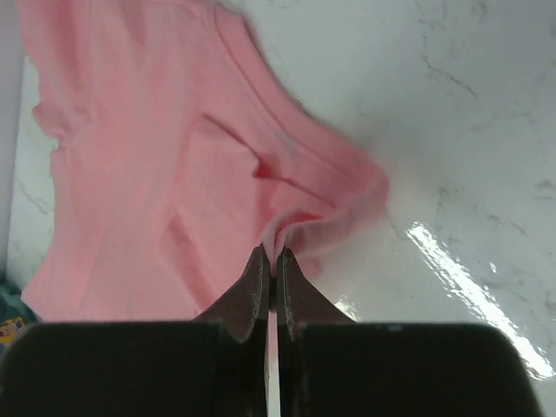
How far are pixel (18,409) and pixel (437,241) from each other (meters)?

0.177 m

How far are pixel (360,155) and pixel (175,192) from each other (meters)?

0.155 m

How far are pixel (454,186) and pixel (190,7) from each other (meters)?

0.189 m

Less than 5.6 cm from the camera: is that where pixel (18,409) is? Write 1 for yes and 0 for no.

1

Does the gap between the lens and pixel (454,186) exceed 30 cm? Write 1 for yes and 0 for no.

0

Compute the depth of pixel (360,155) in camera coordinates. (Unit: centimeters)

18.7 cm

